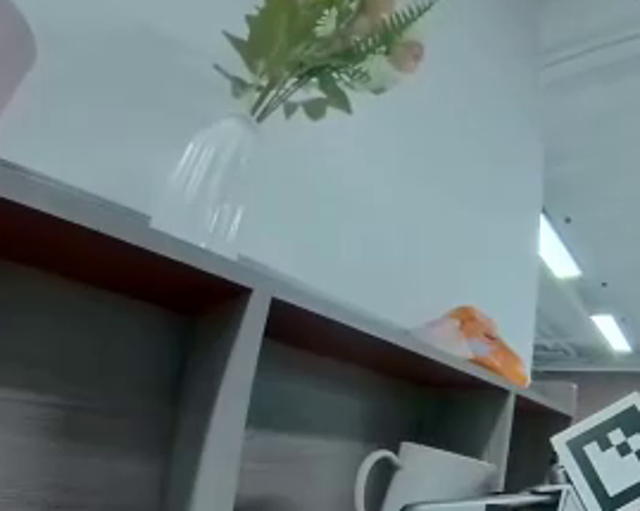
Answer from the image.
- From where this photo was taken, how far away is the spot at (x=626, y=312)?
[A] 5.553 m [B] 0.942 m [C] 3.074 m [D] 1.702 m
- [C] 3.074 m
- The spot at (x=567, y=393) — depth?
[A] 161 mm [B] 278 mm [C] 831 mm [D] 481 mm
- [D] 481 mm
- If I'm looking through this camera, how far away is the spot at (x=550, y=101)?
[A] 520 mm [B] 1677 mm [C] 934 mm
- [B] 1677 mm
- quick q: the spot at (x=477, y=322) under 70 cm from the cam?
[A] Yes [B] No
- [A] Yes
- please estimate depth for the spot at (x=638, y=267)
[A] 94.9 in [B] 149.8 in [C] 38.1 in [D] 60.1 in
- [A] 94.9 in
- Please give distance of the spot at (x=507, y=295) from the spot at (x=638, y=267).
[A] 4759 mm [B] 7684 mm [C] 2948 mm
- [C] 2948 mm
